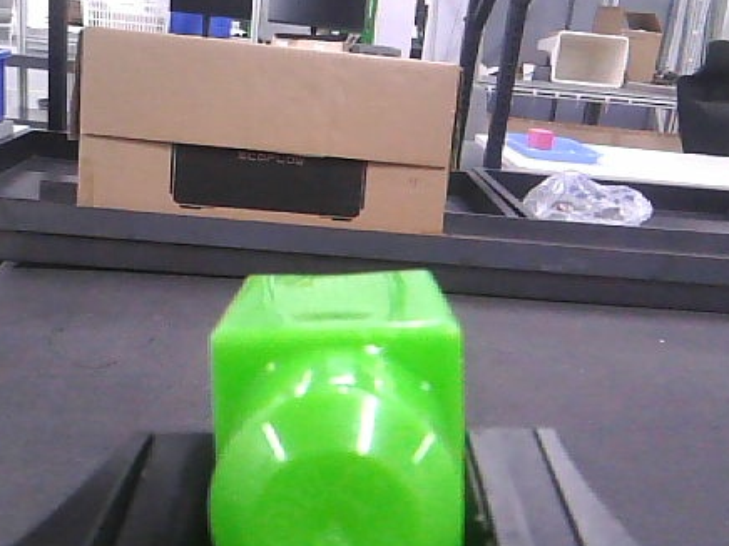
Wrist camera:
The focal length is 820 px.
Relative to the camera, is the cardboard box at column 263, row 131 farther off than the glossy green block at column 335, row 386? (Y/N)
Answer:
Y
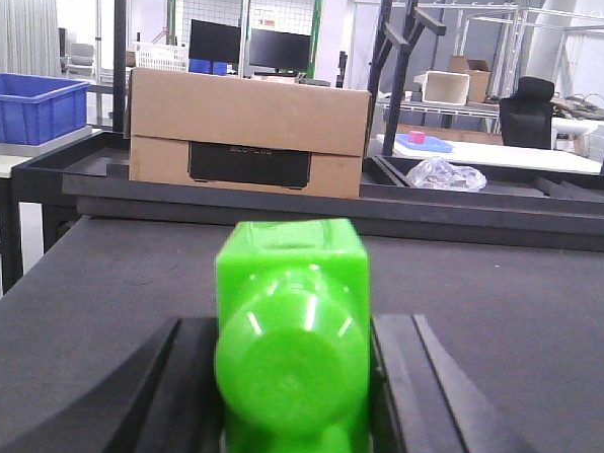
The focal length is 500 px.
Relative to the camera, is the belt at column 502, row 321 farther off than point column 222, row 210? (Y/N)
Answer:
N
